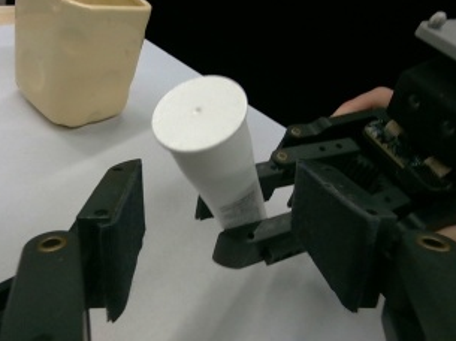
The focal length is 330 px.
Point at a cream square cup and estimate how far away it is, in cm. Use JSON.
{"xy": [81, 20], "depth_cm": 22.3}
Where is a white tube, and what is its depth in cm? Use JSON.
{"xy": [229, 180], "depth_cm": 11.5}
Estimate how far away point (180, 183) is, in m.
0.29
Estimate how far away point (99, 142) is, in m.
0.29
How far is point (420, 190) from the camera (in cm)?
14.9
